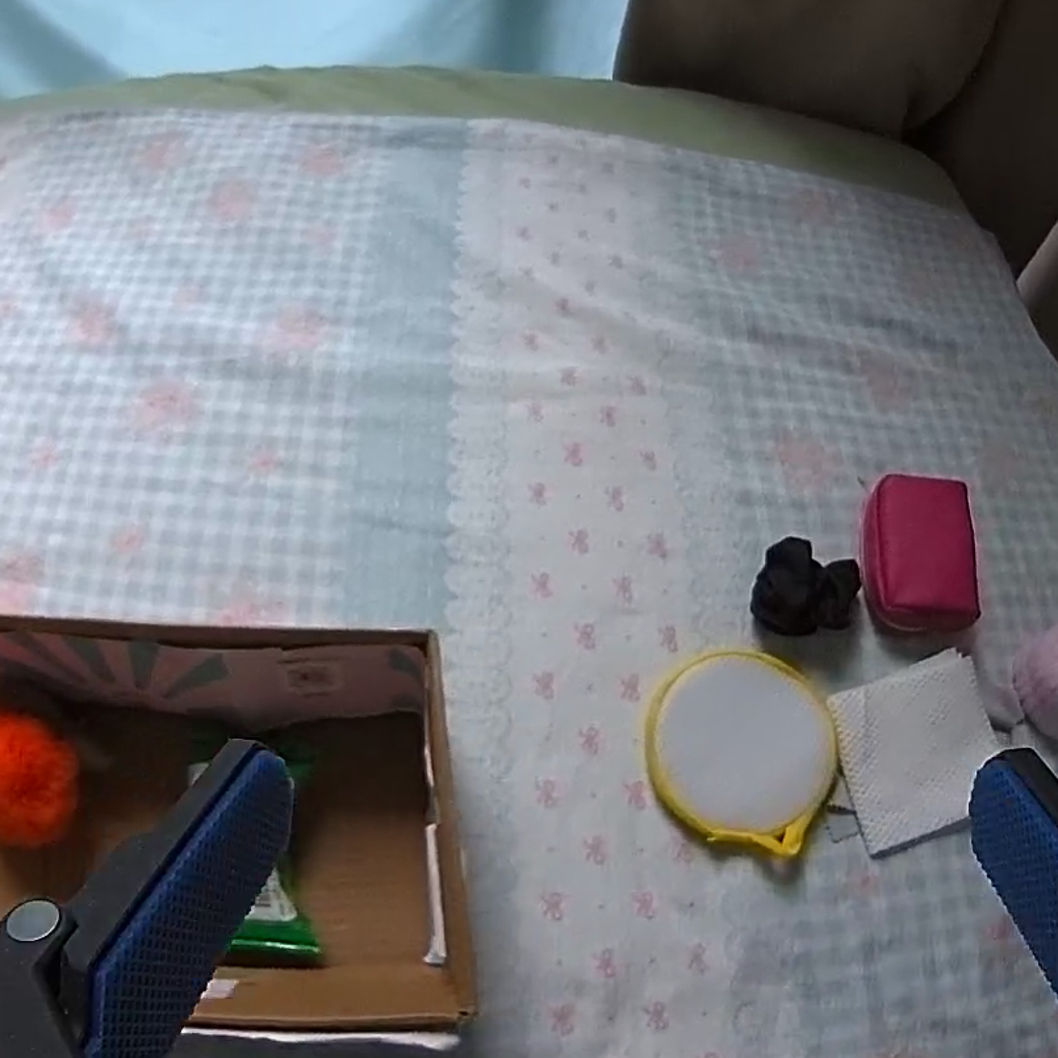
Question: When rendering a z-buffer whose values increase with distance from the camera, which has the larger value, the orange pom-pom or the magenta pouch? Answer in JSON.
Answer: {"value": "the magenta pouch"}

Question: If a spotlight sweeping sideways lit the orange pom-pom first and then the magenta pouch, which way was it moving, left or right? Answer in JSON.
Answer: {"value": "right"}

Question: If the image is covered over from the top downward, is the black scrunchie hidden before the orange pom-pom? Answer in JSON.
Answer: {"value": "yes"}

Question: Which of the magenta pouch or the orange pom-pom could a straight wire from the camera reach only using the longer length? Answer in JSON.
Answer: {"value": "the magenta pouch"}

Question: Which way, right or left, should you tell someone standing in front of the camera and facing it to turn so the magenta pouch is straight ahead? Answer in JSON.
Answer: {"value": "left"}

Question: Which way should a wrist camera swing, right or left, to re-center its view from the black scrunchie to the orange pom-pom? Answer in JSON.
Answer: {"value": "left"}

